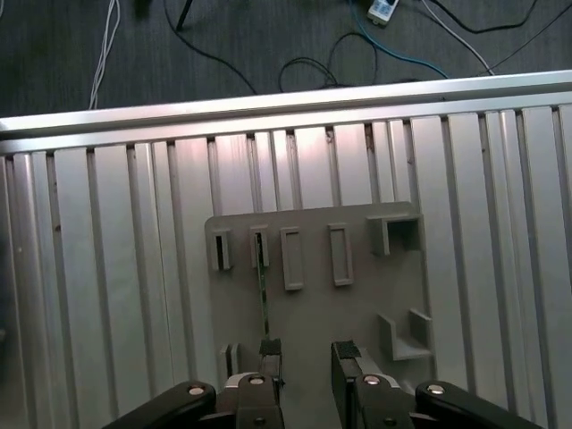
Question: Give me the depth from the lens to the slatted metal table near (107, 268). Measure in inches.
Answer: 13.6 inches.

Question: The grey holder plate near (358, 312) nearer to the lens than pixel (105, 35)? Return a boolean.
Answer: True

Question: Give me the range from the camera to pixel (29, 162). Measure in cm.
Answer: 34.6 centimetres.

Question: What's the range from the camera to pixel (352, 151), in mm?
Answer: 357 millimetres.

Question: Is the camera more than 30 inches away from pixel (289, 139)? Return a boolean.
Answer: False

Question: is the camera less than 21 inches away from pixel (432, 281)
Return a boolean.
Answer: True

